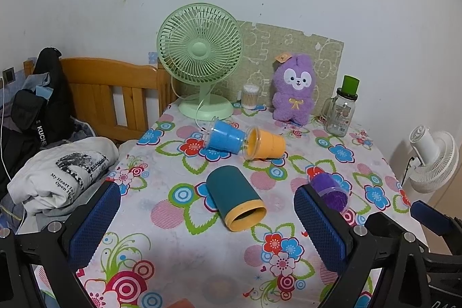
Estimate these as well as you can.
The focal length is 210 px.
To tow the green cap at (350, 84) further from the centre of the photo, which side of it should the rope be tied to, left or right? Right
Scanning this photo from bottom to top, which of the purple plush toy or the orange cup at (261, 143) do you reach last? The purple plush toy
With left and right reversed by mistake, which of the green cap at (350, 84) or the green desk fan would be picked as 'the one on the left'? The green cap
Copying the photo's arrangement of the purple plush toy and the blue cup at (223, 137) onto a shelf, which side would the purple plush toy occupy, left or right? Right
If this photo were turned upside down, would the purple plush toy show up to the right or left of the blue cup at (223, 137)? Left
